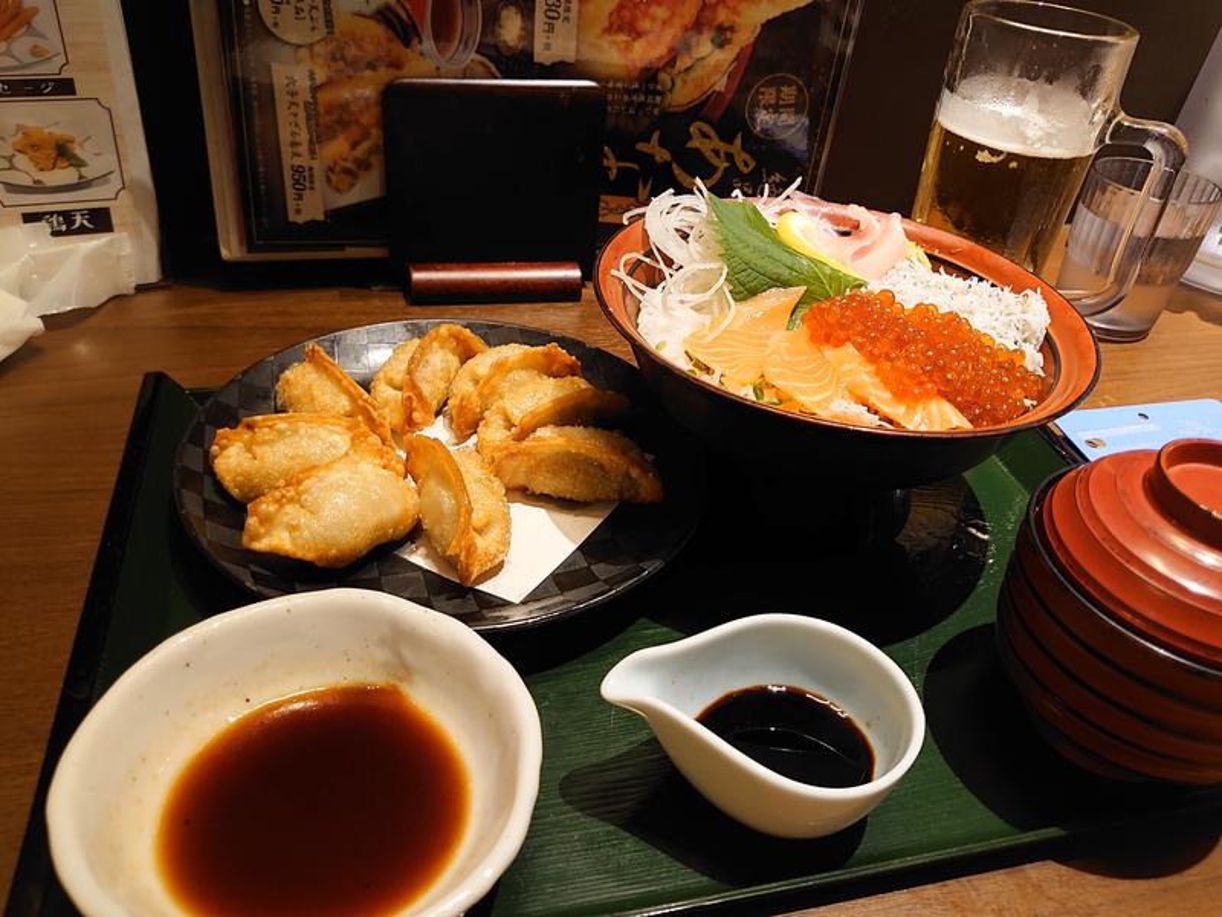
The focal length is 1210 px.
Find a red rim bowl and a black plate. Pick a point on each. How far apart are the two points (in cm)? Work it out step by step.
Red rim bowl: at (833, 436), depth ≈ 45.8 cm
Black plate: at (394, 575), depth ≈ 48.2 cm
Difference across the image ≈ 17.8 cm
Depth difference = 48.2 − 45.8 = 2.4 cm
Total distance = √(difference across the image² + depth difference²) = √(17.8² + 2.4²) = 18.0 cm
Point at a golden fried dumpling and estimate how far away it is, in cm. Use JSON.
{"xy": [287, 450], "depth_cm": 50.7}
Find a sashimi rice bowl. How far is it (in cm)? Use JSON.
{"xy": [839, 320], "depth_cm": 51.4}
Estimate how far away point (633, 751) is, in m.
0.44
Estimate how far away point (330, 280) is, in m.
0.71
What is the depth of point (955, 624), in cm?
50.3
